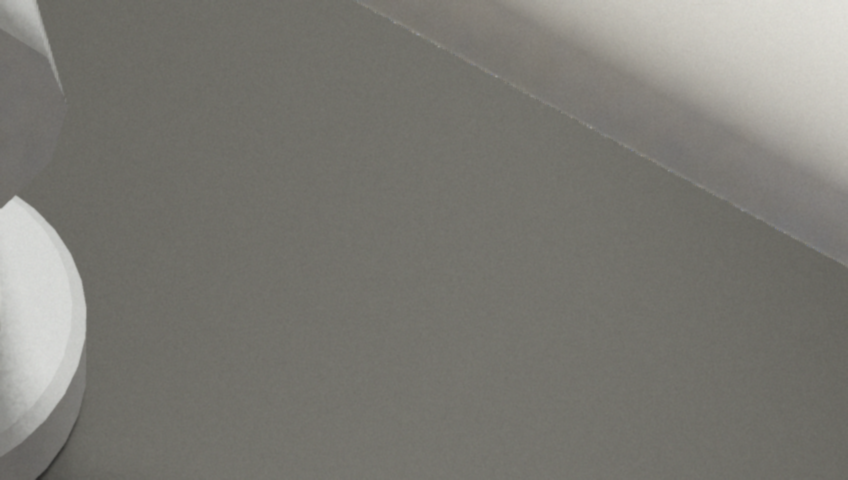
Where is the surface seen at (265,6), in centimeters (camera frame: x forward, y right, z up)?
(75.1, -5.4, 8.0)

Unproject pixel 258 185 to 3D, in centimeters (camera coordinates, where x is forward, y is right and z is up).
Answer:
(70.7, -5.3, 1.7)

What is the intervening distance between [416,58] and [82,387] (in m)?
0.175

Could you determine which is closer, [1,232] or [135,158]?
[1,232]

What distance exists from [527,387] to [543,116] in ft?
0.352

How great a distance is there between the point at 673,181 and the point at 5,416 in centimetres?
24.2

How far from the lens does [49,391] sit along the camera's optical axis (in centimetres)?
61.4

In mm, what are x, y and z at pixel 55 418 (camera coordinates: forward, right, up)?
(620, -104, -50)

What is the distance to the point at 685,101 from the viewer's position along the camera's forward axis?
14.16 inches

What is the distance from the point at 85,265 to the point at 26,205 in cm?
3.7

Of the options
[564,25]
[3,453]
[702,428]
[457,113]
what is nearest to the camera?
[564,25]

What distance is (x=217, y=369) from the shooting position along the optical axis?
0.665 meters

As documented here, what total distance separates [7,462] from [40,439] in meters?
0.013

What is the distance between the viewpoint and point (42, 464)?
630 mm

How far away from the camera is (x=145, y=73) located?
72.7cm

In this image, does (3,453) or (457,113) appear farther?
(457,113)

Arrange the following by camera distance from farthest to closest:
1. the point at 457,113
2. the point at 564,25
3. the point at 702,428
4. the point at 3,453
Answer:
the point at 457,113 > the point at 702,428 > the point at 3,453 > the point at 564,25

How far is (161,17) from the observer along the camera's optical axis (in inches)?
29.22

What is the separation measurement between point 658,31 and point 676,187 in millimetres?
378

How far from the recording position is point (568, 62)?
0.359 m

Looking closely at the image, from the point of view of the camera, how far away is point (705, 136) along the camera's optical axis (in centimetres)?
36.4

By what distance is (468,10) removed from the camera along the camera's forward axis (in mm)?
356
